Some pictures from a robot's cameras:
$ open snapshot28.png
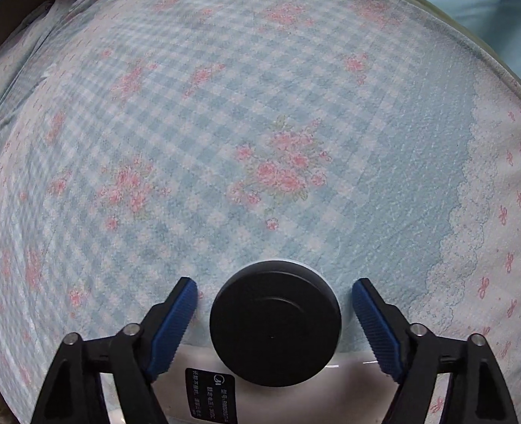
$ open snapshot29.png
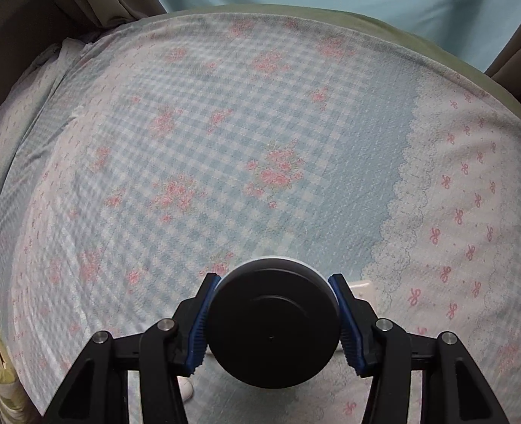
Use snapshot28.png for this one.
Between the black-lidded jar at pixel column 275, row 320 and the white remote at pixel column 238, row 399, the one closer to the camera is the black-lidded jar.
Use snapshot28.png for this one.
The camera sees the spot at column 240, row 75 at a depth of 15.0 cm.
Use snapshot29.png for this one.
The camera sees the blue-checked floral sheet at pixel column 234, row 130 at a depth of 24.4 cm.
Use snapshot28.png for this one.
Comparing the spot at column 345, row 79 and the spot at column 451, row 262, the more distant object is the spot at column 345, row 79.
